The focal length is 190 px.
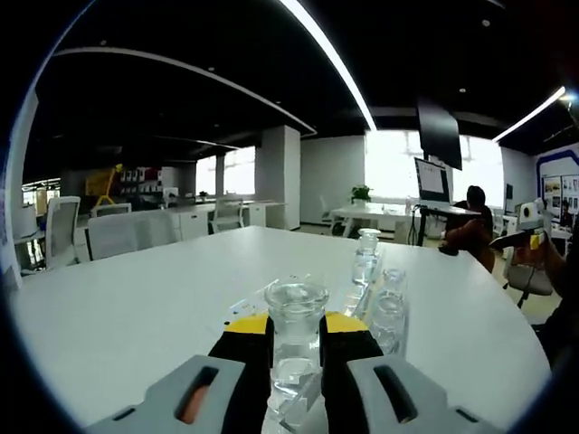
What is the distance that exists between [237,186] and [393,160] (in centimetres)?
466.2

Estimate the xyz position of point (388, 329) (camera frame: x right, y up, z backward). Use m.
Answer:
(0.108, -0.126, -0.176)

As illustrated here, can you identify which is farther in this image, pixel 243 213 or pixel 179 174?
pixel 179 174

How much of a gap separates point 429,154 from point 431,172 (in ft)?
0.637

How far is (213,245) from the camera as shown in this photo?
2.476 ft

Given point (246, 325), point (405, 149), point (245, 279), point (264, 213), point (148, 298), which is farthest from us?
point (405, 149)

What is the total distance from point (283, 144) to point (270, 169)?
68.7 cm

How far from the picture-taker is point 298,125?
442.4 centimetres

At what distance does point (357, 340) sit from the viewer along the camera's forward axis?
6.7cm

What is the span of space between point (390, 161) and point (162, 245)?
5.000 m

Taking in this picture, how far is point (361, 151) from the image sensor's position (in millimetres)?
4685

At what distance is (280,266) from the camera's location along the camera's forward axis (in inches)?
21.93

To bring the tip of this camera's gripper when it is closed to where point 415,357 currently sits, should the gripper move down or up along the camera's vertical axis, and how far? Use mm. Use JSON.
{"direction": "down", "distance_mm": 144}

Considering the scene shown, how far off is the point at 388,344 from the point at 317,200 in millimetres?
5345

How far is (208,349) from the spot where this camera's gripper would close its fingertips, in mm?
203

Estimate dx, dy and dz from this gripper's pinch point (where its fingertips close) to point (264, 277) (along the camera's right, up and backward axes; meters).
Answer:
(-0.078, -0.097, -0.354)

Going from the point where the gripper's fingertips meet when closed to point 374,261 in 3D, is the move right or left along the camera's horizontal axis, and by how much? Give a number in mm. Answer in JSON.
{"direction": "right", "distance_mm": 125}

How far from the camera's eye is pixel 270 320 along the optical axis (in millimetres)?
92

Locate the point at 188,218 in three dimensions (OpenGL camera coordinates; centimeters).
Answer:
(-128.5, 2.6, -204.8)

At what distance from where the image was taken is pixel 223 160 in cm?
602.3

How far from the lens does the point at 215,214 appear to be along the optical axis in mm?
2367

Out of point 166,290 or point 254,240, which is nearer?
point 166,290

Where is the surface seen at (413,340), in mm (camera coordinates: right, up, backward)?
(187, -189, -214)

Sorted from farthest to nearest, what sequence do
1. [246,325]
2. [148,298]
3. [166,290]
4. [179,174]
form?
1. [179,174]
2. [166,290]
3. [148,298]
4. [246,325]

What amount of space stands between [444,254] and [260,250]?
2.421 ft

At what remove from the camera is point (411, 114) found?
323.9 centimetres

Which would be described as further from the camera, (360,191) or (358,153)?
(358,153)
